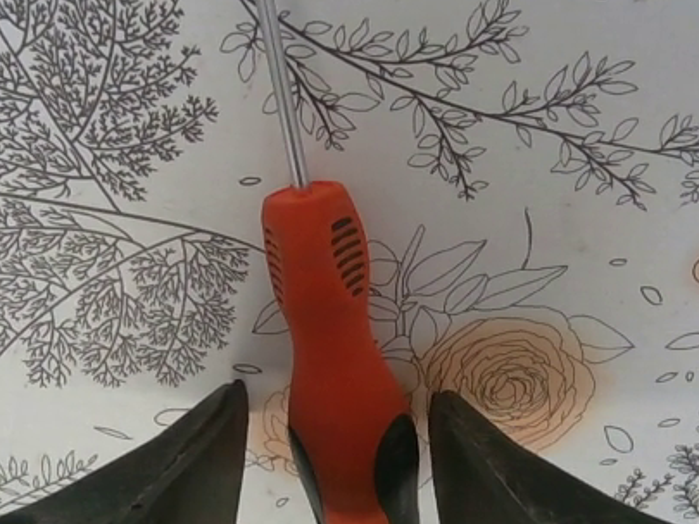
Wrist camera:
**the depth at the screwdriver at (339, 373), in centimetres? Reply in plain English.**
The z-distance from the camera to the screwdriver at (339, 373) is 12.4 centimetres.

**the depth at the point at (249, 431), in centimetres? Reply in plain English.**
The z-distance from the camera to the point at (249, 431) is 15.2 centimetres.

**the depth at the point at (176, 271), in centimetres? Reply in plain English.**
The z-distance from the camera to the point at (176, 271) is 13.6 centimetres.

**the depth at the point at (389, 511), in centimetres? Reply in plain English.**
The z-distance from the camera to the point at (389, 511) is 13.1 centimetres.

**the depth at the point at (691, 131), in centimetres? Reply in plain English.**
The z-distance from the camera to the point at (691, 131) is 12.4 centimetres.

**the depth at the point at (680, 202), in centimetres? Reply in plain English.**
The z-distance from the camera to the point at (680, 202) is 12.9 centimetres.

